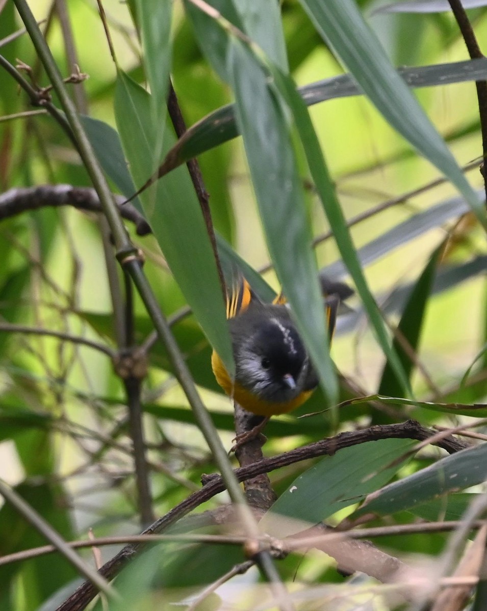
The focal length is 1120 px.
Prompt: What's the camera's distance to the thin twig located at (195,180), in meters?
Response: Roughly 0.414 m.

